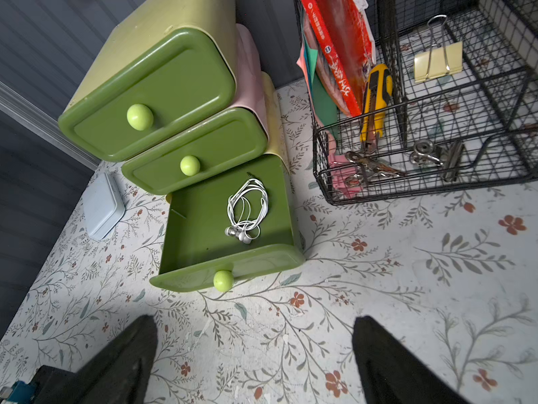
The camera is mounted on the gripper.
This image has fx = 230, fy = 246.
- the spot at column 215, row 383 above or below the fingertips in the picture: below
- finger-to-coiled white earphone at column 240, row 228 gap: 0.235 meters
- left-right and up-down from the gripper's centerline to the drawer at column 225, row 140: 0.039 meters left, then 0.027 meters up
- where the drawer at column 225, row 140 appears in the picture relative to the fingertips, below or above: above
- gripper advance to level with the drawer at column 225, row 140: 0.197 meters
